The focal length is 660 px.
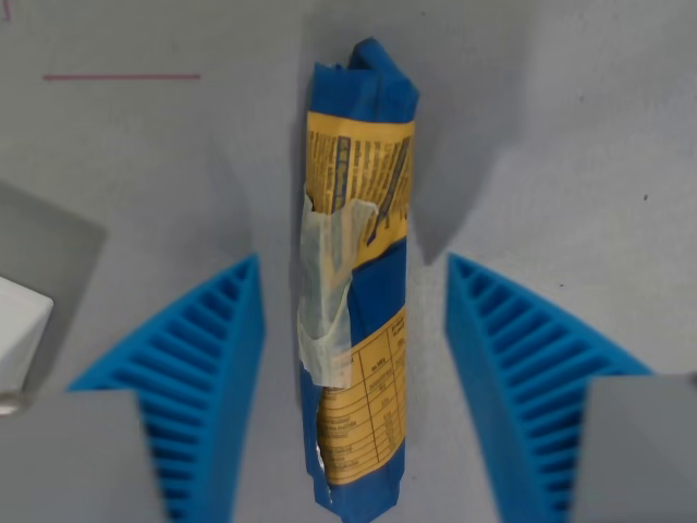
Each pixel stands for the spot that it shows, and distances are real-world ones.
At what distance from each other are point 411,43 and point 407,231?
58 mm

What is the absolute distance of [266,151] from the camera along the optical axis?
202 millimetres

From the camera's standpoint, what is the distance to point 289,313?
0.741ft

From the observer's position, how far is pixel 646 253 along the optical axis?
0.22 meters

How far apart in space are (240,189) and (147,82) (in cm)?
4.1

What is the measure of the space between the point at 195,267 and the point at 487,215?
3.82 inches

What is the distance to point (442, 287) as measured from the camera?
0.730ft

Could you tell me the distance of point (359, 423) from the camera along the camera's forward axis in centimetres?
20.5

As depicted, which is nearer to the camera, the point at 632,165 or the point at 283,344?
the point at 632,165

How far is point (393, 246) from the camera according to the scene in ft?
0.67

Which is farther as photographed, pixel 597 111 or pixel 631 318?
pixel 631 318

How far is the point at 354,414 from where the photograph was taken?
20.3cm

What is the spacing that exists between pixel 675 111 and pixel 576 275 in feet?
0.19

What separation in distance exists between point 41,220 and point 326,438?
11.3 centimetres

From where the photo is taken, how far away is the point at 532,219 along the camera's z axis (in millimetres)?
213

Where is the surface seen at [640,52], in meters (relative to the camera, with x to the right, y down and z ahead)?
(0.084, -0.062, 0.192)

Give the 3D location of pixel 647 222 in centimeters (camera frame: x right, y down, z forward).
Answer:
(9.5, -1.5, 21.4)

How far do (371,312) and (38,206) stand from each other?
0.361ft

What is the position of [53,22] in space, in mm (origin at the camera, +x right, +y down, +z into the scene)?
(-84, -69, 186)

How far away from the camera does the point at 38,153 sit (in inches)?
7.93

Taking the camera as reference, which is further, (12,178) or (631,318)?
(631,318)
